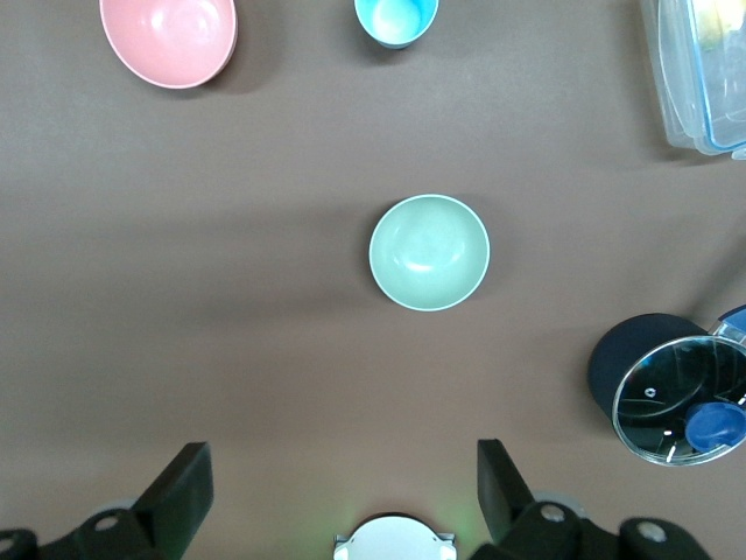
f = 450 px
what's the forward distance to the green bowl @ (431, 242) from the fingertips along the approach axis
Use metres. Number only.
0.388
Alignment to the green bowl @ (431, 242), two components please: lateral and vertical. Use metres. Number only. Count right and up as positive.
(0.082, 0.063)
